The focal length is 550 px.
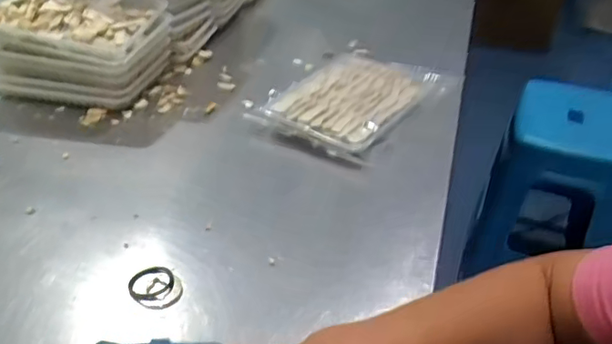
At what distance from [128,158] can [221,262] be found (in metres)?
0.243

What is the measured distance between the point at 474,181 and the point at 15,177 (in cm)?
116.1

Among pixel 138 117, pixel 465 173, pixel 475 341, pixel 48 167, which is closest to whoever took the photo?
pixel 475 341

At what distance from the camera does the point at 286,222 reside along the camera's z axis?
0.580 metres

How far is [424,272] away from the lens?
1.802ft

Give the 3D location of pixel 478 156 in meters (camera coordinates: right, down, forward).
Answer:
(0.462, -0.040, 1.485)

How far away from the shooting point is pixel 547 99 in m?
1.361

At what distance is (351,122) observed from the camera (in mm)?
715

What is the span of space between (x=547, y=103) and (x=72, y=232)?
116.9 cm

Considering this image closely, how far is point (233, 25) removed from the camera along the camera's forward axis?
1.250 metres

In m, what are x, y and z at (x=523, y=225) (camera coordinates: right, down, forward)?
(0.642, 0.158, 1.639)

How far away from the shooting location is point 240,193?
61.8cm

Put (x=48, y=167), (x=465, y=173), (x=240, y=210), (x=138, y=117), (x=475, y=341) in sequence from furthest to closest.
(x=465, y=173), (x=138, y=117), (x=48, y=167), (x=240, y=210), (x=475, y=341)

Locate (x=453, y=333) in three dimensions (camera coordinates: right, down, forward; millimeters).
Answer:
(86, 94, 323)

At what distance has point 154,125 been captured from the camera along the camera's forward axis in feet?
2.503

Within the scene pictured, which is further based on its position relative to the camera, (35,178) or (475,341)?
(35,178)

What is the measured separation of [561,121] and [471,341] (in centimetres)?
117.7

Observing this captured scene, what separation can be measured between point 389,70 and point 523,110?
69.1cm

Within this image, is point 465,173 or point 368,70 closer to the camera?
point 368,70

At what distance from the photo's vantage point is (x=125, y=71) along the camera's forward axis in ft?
2.485

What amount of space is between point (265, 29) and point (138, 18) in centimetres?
55.5

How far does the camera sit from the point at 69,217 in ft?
1.960

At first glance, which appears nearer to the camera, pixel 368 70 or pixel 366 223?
pixel 366 223
